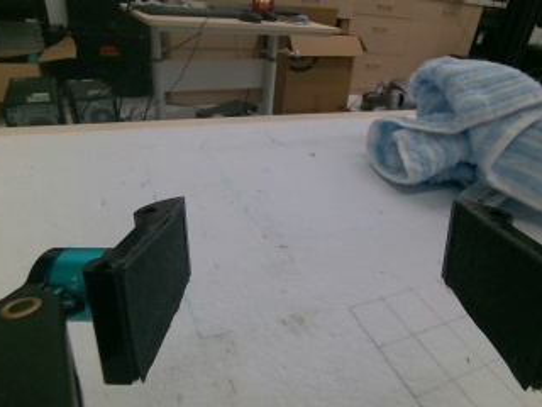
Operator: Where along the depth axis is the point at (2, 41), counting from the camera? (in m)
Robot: Around 2.267 metres.
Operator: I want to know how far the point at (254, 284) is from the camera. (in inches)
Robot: That's 7.4 inches.
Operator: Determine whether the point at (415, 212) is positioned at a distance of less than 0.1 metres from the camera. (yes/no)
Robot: no
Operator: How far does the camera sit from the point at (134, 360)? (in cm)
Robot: The point at (134, 360) sits about 6.6 centimetres away.
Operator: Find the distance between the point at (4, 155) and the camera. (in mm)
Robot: Estimated at 291 millimetres.
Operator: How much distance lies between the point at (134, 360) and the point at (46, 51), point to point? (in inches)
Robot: I'd say 105.8 inches.
